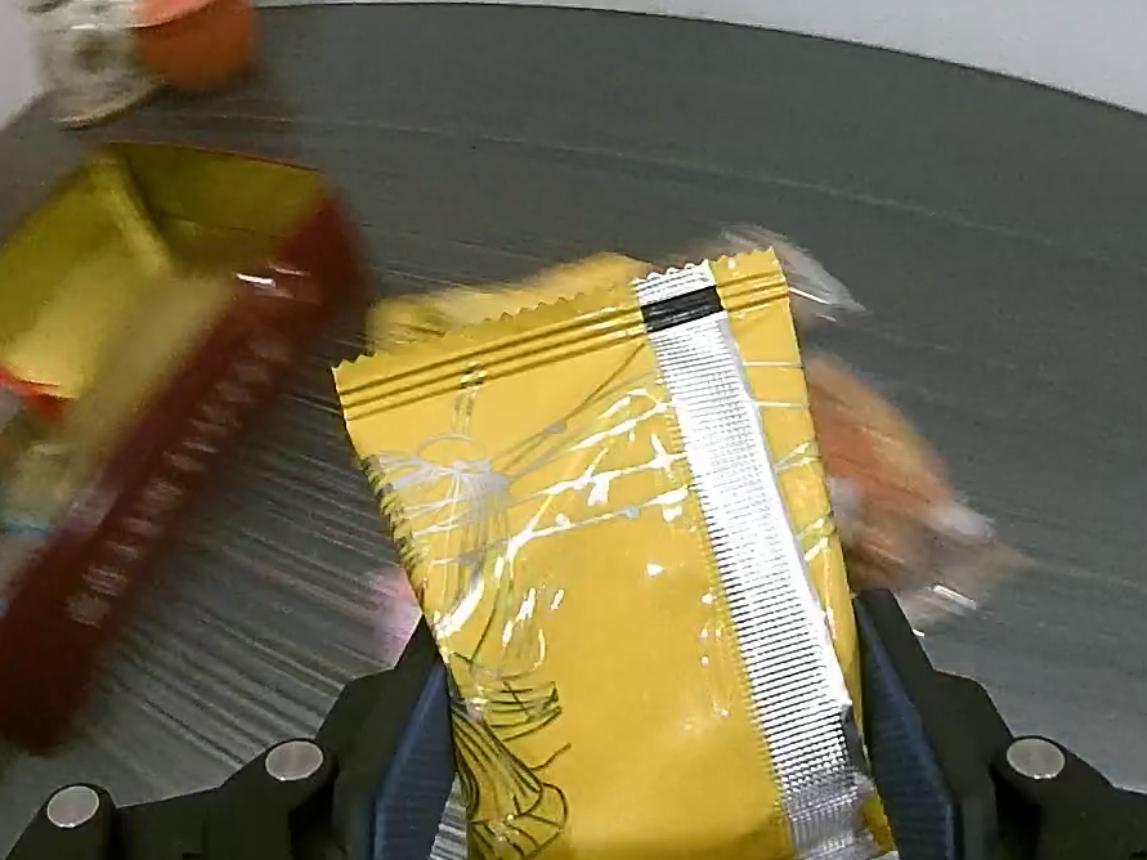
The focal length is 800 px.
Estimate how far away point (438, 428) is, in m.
0.114
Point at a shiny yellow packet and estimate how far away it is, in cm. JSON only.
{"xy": [614, 585], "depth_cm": 10.9}
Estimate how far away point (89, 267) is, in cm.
31.9
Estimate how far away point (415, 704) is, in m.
0.090
